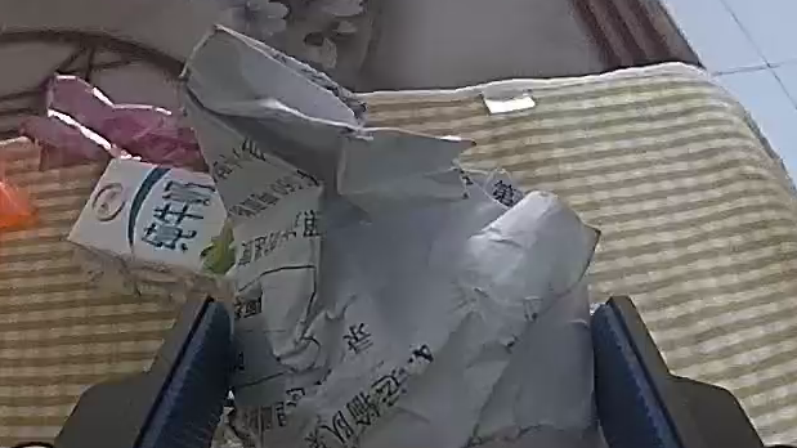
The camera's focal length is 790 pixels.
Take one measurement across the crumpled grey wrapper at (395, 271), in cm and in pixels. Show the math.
Actual size ≈ 5.4 cm
Opposite edges: (229, 290), (595, 249)
Size in the image = √((595 − 229)² + (290 − 249)²) = 368 px
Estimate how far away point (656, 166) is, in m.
0.391
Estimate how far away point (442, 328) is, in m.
0.096
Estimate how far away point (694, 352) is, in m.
0.317
